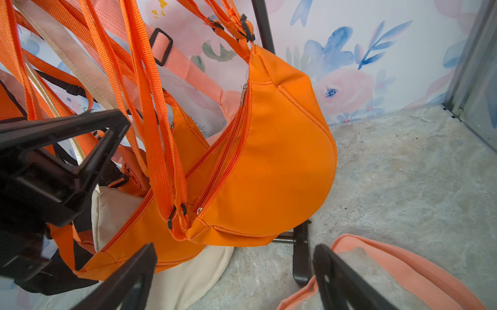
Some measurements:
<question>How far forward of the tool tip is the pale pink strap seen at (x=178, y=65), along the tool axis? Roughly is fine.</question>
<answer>0.24 m</answer>
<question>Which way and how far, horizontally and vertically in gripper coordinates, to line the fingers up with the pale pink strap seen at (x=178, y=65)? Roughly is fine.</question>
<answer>left by 0.10 m, up by 0.08 m</answer>
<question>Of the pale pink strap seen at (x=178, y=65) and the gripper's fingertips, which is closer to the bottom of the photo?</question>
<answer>the gripper's fingertips</answer>
